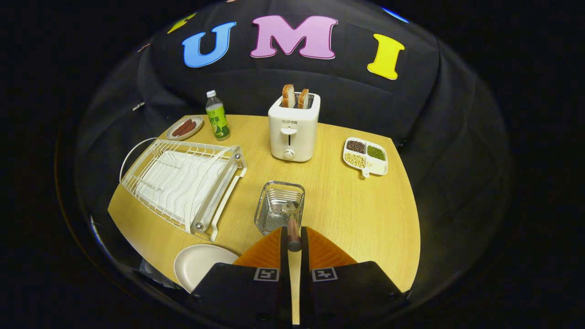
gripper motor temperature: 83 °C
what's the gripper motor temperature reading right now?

83 °C

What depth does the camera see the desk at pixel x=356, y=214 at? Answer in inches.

12.1 in.

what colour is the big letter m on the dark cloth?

the letter m is pink.

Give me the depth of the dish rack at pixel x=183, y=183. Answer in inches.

13.1 in.

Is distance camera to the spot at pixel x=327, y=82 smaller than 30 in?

Yes.

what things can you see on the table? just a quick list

toaster with bread, bottle, dish rack, plates, clear container, divided dish with food

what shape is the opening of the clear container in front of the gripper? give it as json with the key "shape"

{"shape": "rectangular"}

